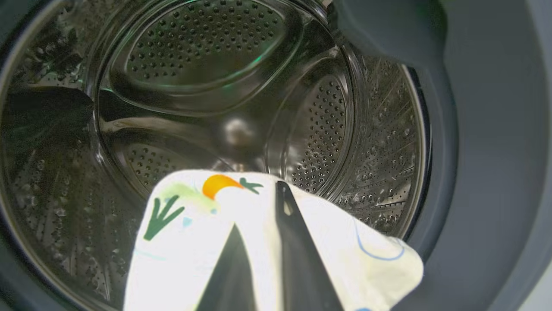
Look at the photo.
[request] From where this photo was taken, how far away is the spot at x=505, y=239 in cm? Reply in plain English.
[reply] From the viewpoint of this photo, the spot at x=505, y=239 is 10.1cm away.
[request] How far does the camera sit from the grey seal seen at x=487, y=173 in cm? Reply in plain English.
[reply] The camera is separated from the grey seal seen at x=487, y=173 by 10.4cm.
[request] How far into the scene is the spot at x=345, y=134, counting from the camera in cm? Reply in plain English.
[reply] The spot at x=345, y=134 has a depth from the camera of 44.9cm.
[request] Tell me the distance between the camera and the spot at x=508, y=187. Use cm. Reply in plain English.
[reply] The spot at x=508, y=187 is at a depth of 9.5cm.
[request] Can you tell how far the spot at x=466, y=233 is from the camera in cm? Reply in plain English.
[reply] The z-distance from the camera to the spot at x=466, y=233 is 12.3cm.
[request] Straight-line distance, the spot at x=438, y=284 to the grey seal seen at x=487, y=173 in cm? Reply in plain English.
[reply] Going straight from the spot at x=438, y=284 to the grey seal seen at x=487, y=173 covers 8.6cm.
